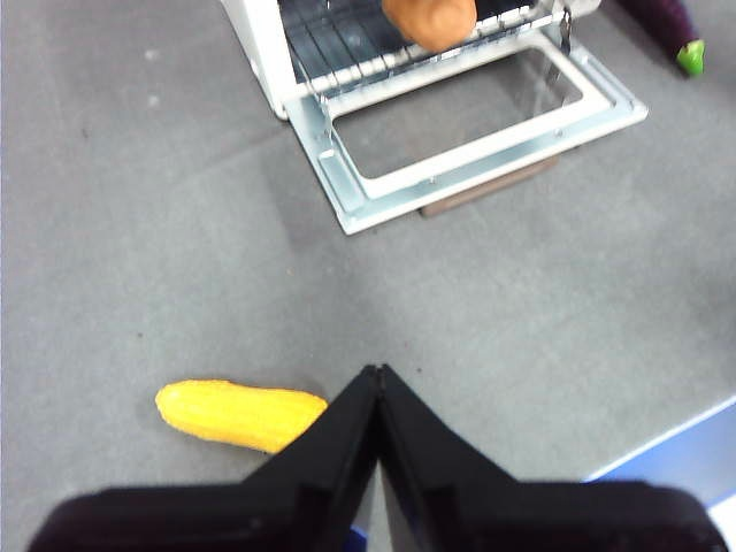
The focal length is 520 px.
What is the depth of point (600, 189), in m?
0.482
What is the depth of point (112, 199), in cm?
50.6
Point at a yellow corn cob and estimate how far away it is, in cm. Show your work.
Position in the image: (242, 415)
Edges: (234, 445), (243, 384)
Apparent size = √((243 − 234)² + (445 − 384)²) = 62 px
True size ≈ 4.3 cm
Distance from the camera = focal length × true size ÷ apparent size = 520 × 4.3 ÷ 62 = 36.1 cm
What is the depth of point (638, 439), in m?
0.384
